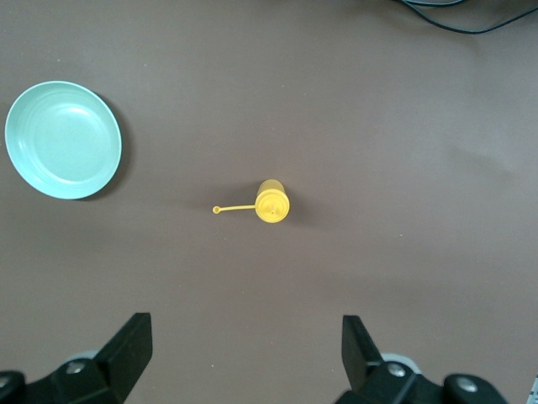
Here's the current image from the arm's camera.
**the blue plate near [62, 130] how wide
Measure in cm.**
around 19.7 cm

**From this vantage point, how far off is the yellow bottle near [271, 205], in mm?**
around 441 mm

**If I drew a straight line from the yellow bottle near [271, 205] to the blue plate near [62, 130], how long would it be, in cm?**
around 41.2 cm

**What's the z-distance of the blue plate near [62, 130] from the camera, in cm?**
around 56.9 cm

